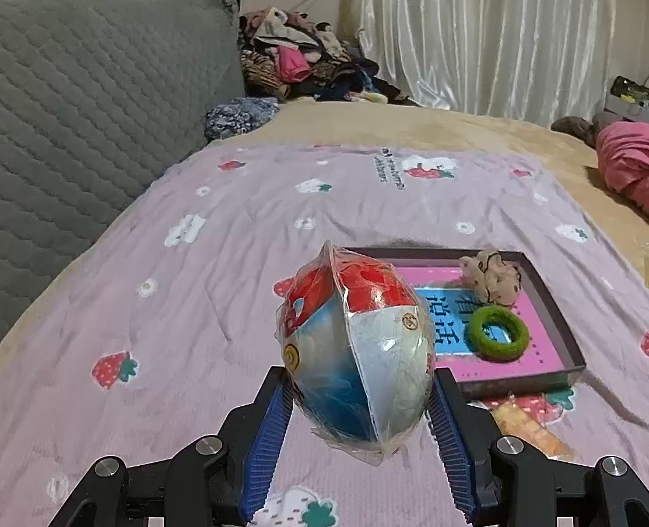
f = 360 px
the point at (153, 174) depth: 87.9 cm.
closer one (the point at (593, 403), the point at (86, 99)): The point at (593, 403).
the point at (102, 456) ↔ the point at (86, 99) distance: 70.5 cm.
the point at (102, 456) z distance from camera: 26.6 cm.
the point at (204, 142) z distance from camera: 117.3 cm.
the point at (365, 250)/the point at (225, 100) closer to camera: The point at (365, 250).
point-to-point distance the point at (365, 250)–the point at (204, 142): 91.8 cm.
